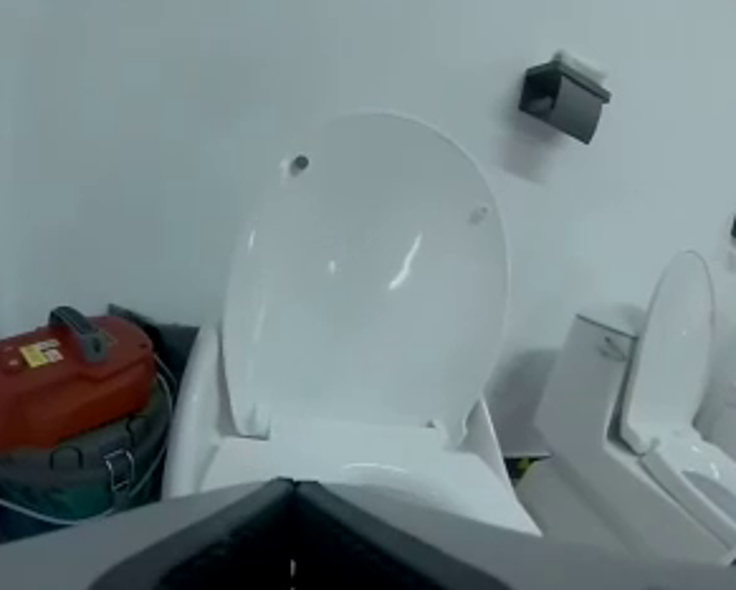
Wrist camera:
**Find the red vacuum. Give the pixel, then the depth in cm. It may not be in the frame, in which case answer null.**
(56, 391), 37.5 cm

**Where along the depth axis is the surface at (448, 386), counting from the camera? I need it in cm. Leave out the unit.**
53.1

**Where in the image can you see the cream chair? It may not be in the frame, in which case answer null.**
null

